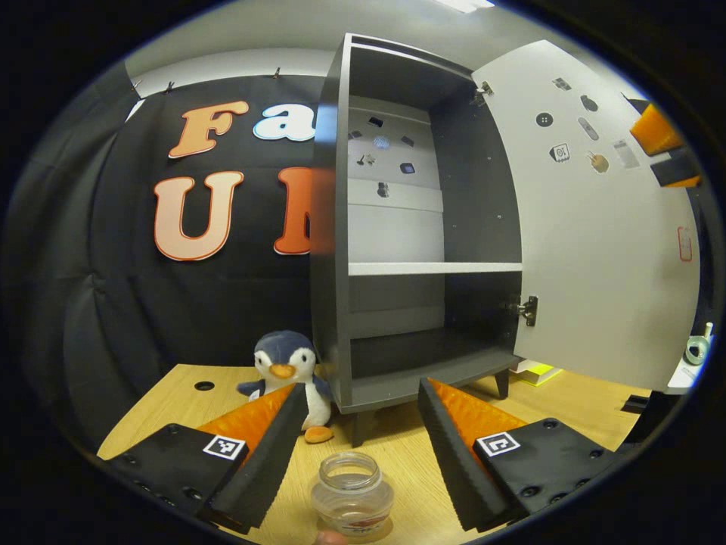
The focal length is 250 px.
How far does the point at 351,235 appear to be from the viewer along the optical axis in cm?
54.8

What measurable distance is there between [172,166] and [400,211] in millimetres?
758

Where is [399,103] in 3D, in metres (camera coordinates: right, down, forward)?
(0.120, -0.614, 0.589)

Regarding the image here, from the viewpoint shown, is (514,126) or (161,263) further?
(161,263)

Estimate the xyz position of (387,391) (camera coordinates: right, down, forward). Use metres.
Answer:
(0.037, 0.197, 0.312)

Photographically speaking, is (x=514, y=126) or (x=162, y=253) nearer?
(x=514, y=126)

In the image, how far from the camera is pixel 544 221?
1.051ft

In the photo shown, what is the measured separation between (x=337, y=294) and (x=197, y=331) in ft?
1.94

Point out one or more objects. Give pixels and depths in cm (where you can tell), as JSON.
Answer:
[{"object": "bottle", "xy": [352, 492]}, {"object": "counter", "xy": [556, 393]}, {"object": "plush penguin", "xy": [288, 375], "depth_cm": 30.5}, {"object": "cabinet", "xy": [330, 303]}]

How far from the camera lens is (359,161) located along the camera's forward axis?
56.0 cm

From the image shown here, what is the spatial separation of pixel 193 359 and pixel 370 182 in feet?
2.57

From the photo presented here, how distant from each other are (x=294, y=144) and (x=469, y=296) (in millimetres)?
712

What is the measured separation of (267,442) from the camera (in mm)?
71

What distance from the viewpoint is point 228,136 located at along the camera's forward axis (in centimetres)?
59.7

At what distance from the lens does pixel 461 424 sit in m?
0.08

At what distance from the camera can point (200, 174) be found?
1.868 ft

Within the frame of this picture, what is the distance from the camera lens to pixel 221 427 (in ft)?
0.24

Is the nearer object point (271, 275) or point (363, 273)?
point (363, 273)
